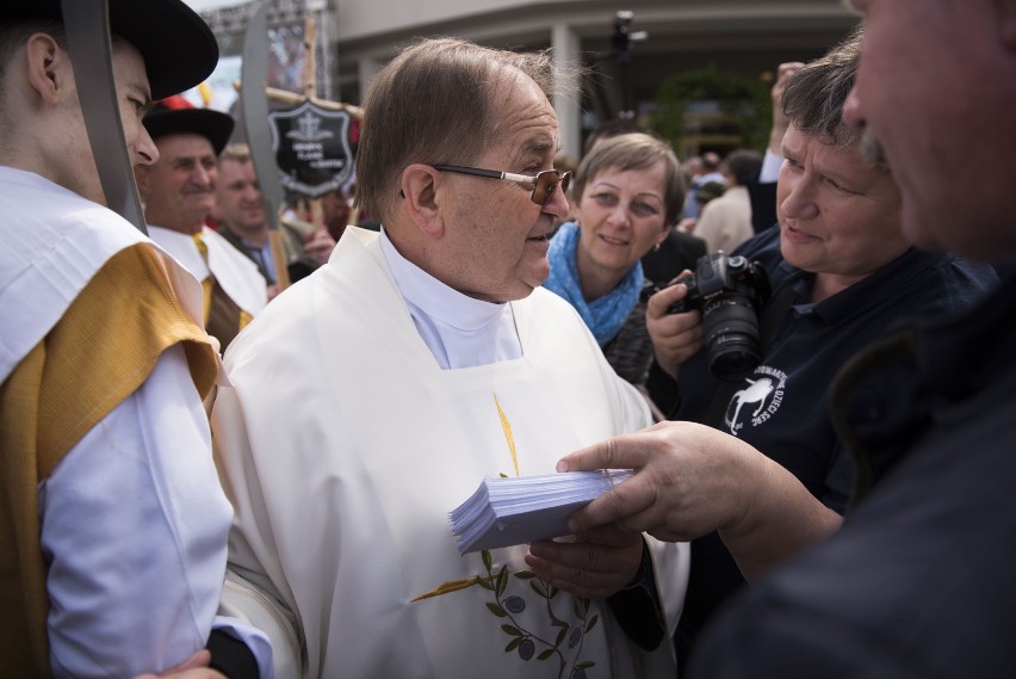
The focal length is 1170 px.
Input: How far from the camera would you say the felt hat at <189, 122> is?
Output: 7.4 feet
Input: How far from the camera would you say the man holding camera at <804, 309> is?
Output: 4.3 feet
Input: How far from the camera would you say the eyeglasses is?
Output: 4.2 feet
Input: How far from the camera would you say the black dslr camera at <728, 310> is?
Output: 4.5 feet
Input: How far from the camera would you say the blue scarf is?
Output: 6.3 feet
